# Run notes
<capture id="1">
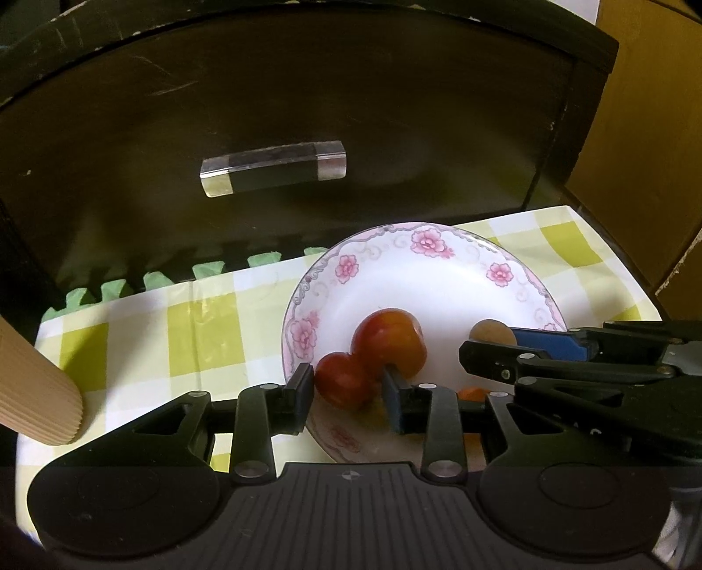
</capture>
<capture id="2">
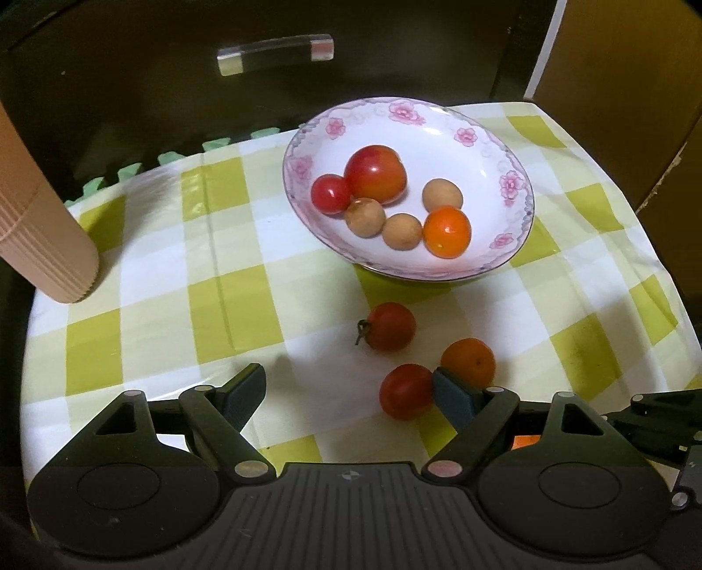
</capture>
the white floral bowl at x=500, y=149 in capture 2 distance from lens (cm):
23
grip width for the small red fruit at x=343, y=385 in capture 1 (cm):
3
